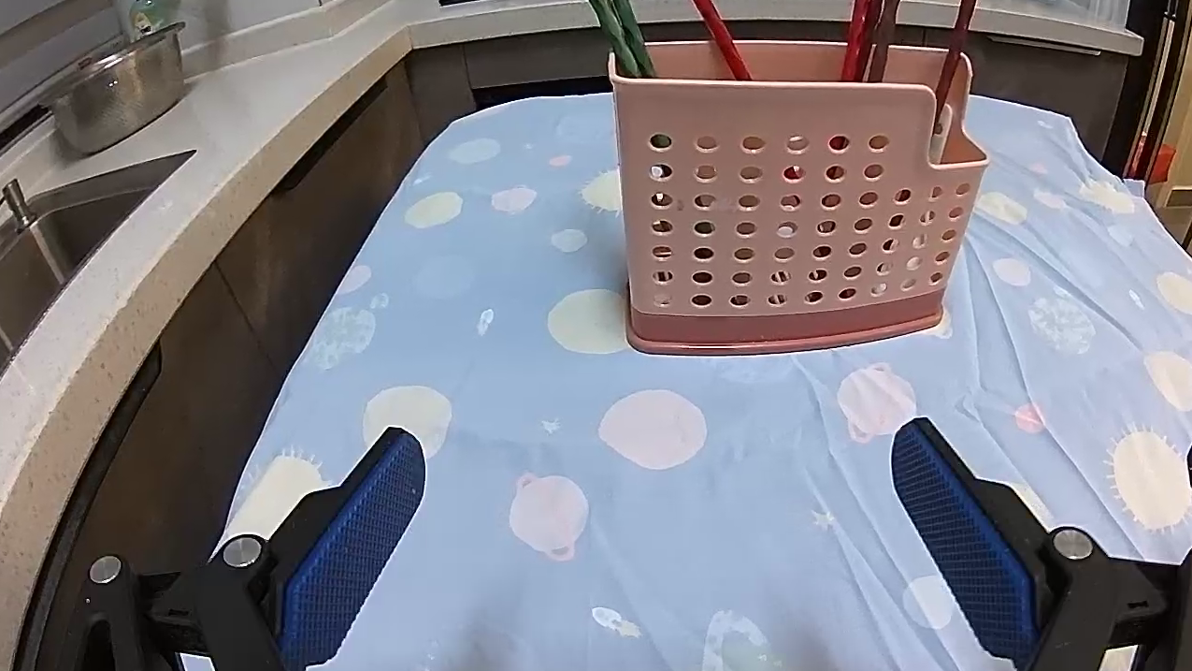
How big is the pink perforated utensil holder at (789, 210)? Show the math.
Actual size ≈ 15.9 cm
Opposite edges: (795, 42), (810, 347)
Size in pixels = √((810 - 795)² + (347 - 42)²) = 305 px
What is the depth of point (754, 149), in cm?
23.5
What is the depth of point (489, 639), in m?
0.18
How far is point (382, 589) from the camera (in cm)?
19.3
